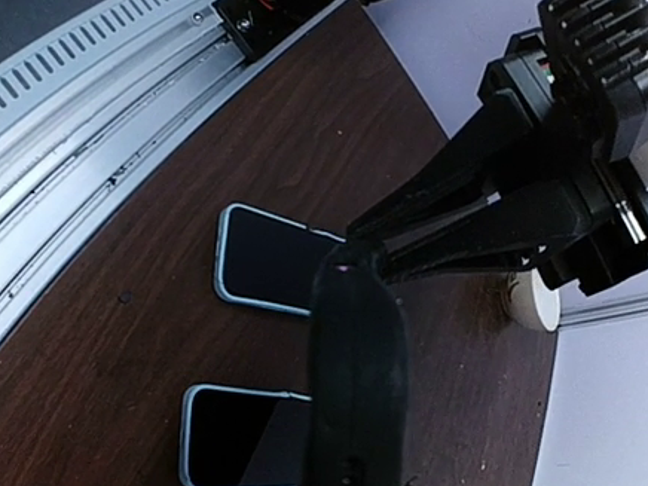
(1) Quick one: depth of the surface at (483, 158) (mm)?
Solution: 164 mm
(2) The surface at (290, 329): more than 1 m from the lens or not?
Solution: nope
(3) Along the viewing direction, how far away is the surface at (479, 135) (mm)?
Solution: 165 mm
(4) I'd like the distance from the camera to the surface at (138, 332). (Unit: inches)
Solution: 12.4 in
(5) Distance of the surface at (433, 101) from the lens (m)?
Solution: 0.719 m
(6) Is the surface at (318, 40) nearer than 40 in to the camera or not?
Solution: yep
